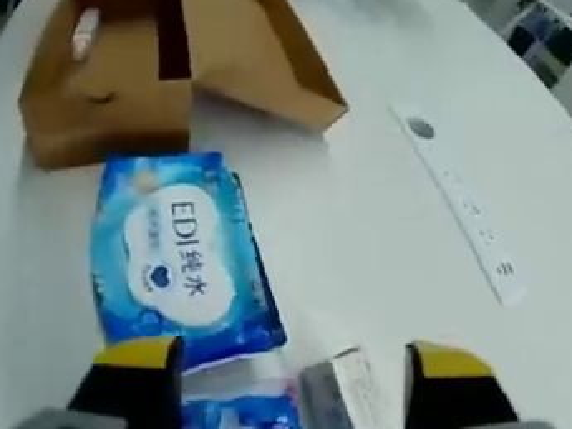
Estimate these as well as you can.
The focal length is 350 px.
depth reading for the surface at x=523, y=146: 0.494 m.
range the surface at x=513, y=292 to the surface at x=501, y=57: 0.678 m.
direct distance the surface at x=310, y=335–the surface at x=150, y=139: 0.217 m.
farther target (the surface at x=501, y=57, the surface at x=513, y=292): The surface at x=501, y=57.
estimated depth of the surface at x=390, y=337: 0.279 m.
camera depth of the surface at x=310, y=335: 0.267 m.
the surface at x=150, y=139 camera distance: 0.293 m.
the surface at x=445, y=360 distance to camera: 0.091 m.
